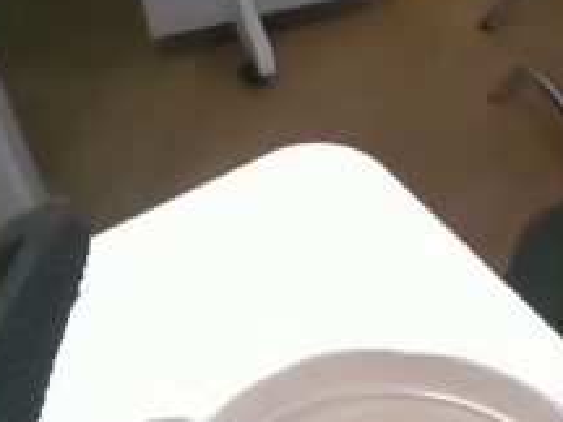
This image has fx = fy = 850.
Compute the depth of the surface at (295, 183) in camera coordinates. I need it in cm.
about 28.8 centimetres
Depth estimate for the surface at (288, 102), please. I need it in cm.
about 138.1 centimetres
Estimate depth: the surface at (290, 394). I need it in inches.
about 4.9 inches
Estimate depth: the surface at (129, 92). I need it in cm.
about 141.7 centimetres
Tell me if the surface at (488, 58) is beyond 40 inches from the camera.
yes
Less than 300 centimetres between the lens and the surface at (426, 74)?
yes
